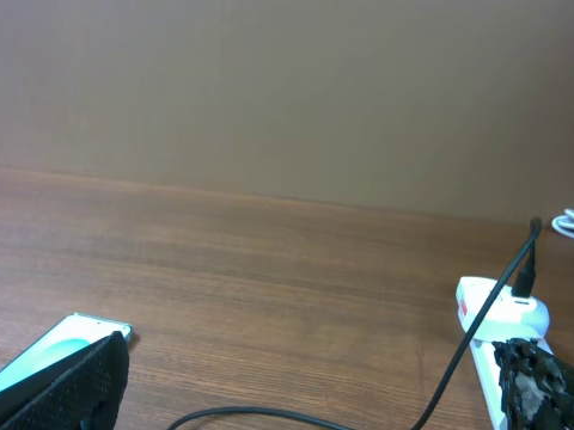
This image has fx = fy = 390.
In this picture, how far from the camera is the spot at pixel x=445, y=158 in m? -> approx. 0.577m
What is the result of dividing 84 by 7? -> Dividing 84 by 7 gives 12.
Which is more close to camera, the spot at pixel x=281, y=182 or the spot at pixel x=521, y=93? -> the spot at pixel x=521, y=93
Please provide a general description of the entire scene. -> A brown wooden surface extends toward a plain greyish-beige wall. A white device with a black plug and cable stands at the right, and a pale flat object with a light turquoise area lies at the left. Dark gripper fingers are visible at the lower corners, and a small portion of a white cord appears at the right edge.
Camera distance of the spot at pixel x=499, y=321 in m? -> approx. 0.317m
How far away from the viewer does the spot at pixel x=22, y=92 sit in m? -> approx. 0.659m
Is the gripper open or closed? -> It is open
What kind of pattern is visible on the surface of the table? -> A wood grain pattern
